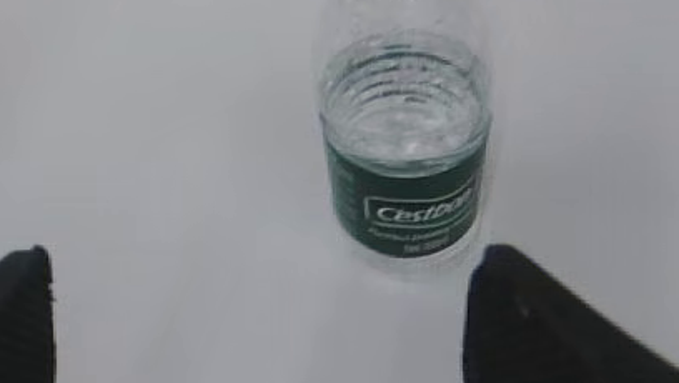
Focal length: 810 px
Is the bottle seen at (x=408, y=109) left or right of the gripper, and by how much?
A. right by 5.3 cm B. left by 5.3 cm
A
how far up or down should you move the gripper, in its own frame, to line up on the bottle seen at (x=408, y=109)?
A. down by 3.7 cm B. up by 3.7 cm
A
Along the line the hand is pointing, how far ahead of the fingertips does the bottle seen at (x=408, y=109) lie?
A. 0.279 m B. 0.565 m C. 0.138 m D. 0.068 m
C
